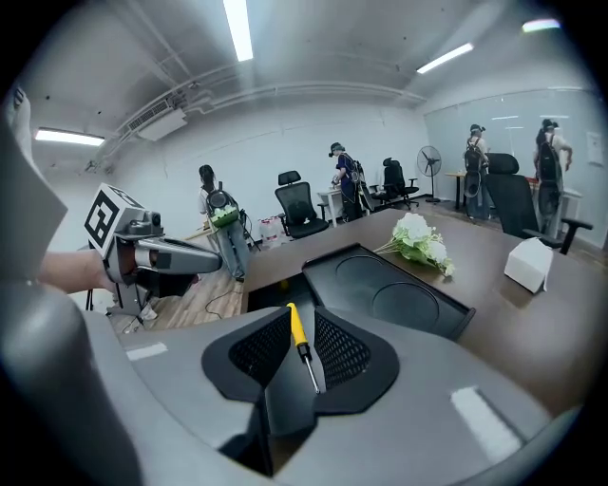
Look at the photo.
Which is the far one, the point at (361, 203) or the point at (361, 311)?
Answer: the point at (361, 203)
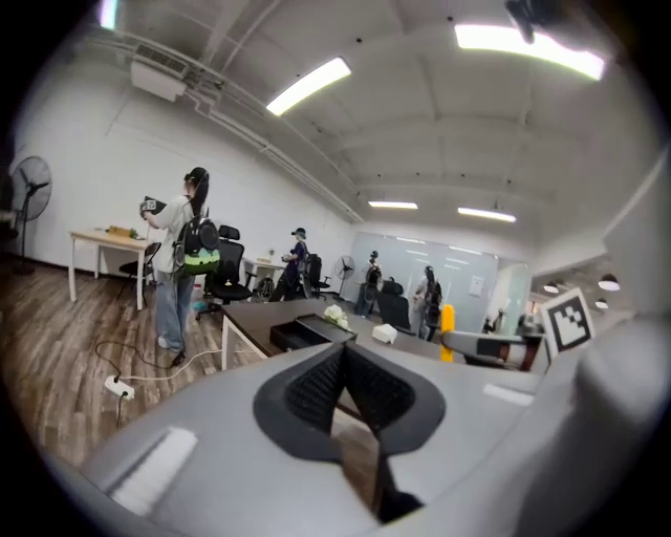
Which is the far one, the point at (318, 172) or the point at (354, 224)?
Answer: the point at (354, 224)
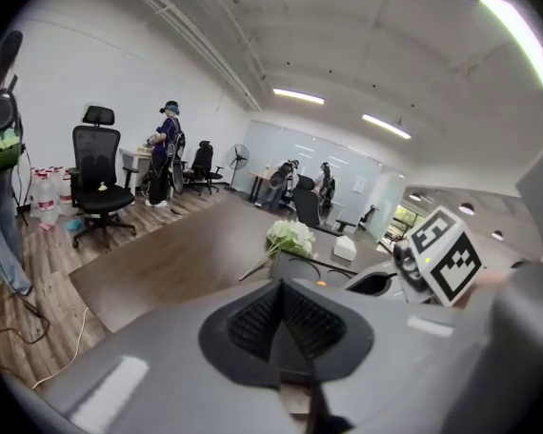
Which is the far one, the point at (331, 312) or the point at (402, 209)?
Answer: the point at (402, 209)
